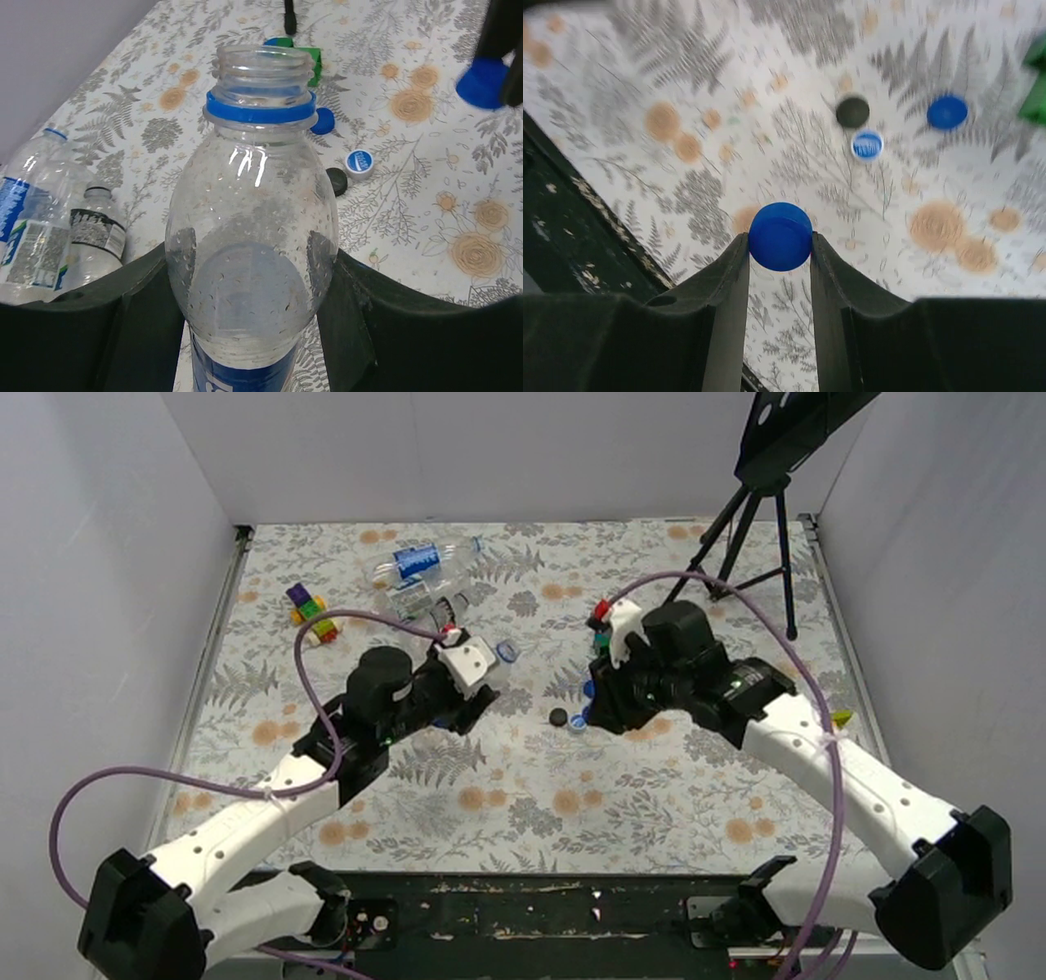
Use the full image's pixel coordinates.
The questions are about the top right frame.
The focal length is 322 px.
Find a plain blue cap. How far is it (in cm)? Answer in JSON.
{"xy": [947, 111], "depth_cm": 26.7}
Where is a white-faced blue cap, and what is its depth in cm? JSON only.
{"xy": [867, 145], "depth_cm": 27.9}
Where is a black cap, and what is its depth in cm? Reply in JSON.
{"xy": [852, 111], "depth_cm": 28.4}
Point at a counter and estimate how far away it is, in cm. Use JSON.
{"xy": [670, 73], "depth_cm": 33.1}
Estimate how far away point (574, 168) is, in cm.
36.9
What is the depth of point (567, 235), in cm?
37.6
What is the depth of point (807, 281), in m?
0.32
